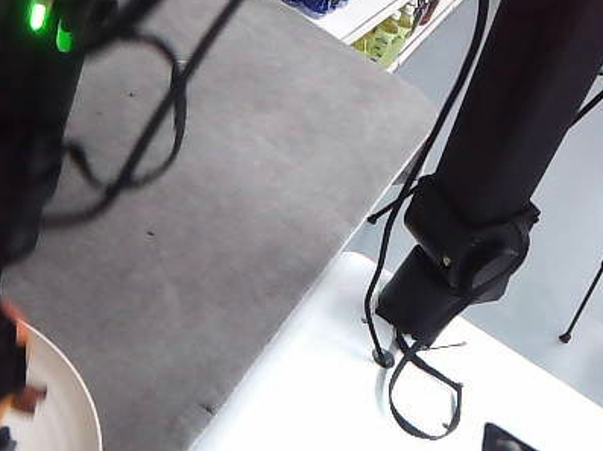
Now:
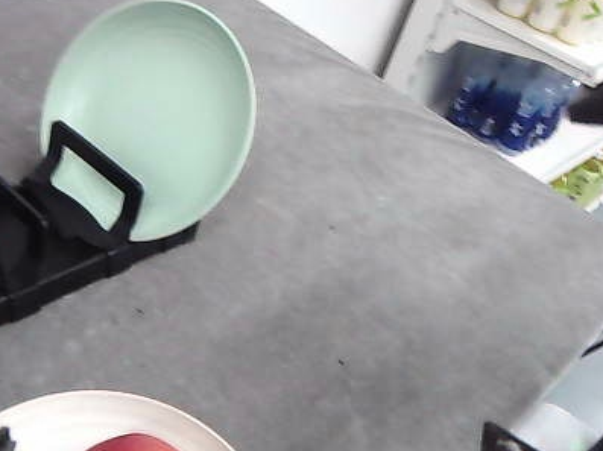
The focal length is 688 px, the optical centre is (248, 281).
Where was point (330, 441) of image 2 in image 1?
[143, 311]
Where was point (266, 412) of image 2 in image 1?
[74, 291]
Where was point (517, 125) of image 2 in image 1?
out of view
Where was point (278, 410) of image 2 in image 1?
[87, 288]
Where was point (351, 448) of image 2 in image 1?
[165, 316]
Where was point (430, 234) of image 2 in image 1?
[234, 97]
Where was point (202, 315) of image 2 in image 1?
out of view
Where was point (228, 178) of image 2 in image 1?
hidden
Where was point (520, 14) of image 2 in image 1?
out of view
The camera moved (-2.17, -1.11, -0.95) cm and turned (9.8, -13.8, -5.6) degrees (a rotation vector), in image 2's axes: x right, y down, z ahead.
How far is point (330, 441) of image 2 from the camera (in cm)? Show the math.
In image 1: (143, 311)
Lens distortion: small
With the camera's turn undone = (143, 311) rotated by (-9.8, 13.8, 5.6) degrees = (301, 428)
Shift in x = 301 − 330 = -29 px
Pixels from centre = 301 − 248 = 53 px
Depth = (focal length × move right − pixels from centre × move ahead) ÷ shift = (688 × (-2.17) − 53 × (-0.95)) ÷ (-29) = (-1492.96 − (-50.35)) ÷ (-29) = -1442.61 ÷ (-29) = 49.7 cm
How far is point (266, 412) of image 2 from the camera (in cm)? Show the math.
In image 1: (74, 291)
Lens distortion: small
With the camera's turn undone = (74, 291) rotated by (-9.8, 13.8, 5.6) degrees = (236, 399)
Shift in x = 236 − 266 = -30 px
Pixels from centre = 236 − 248 = -12 px
Depth = (focal length × move right − pixels from centre × move ahead) ÷ shift = (688 × (-2.17) − (-12) × (-0.95)) ÷ (-30) = (-1492.96 − 11.4) ÷ (-30) = -1504.36 ÷ (-30) = 50.1 cm
